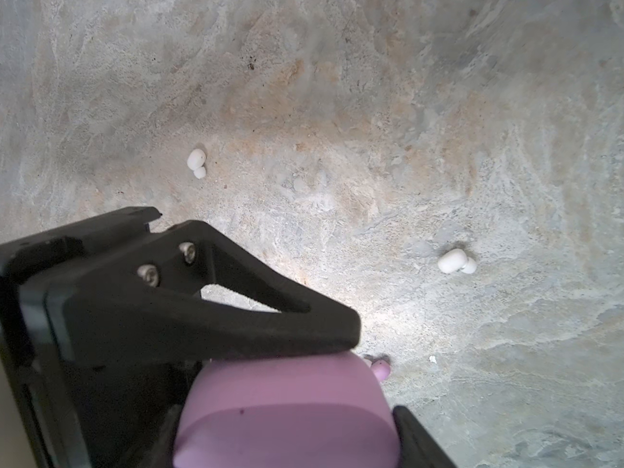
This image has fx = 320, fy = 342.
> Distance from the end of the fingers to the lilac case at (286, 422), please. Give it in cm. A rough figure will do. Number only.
2
